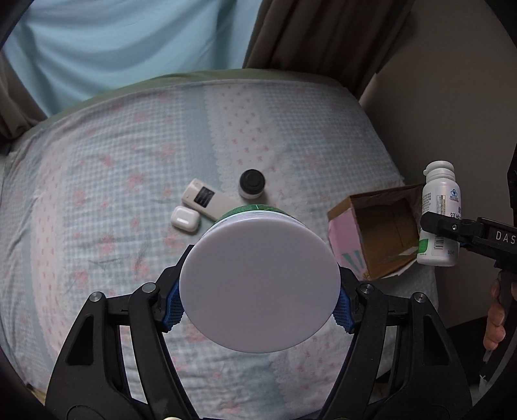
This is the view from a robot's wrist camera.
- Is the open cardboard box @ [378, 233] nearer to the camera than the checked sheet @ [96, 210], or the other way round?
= checked sheet
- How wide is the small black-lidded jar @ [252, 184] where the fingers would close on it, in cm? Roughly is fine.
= 5
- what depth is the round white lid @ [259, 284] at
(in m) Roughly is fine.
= 0.07
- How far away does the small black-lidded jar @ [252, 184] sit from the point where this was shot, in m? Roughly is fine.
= 0.37
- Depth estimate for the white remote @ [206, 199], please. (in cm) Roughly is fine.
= 37
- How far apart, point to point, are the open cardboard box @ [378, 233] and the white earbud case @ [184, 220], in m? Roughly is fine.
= 0.45
